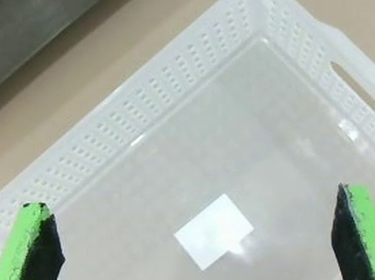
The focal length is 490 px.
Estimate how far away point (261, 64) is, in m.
0.392
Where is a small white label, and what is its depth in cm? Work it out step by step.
Pixel: (214, 233)
Endpoints: (189, 255), (241, 212)
Span in pixels = sqrt((241 - 189)^2 + (255 - 212)^2) = 67 px
Physical span: about 5.1 cm
Depth = focal length * physical span / span in pixels = 490 * 5.1 / 67 = 37.3 cm
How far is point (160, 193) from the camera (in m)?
0.378
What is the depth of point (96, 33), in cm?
42.6
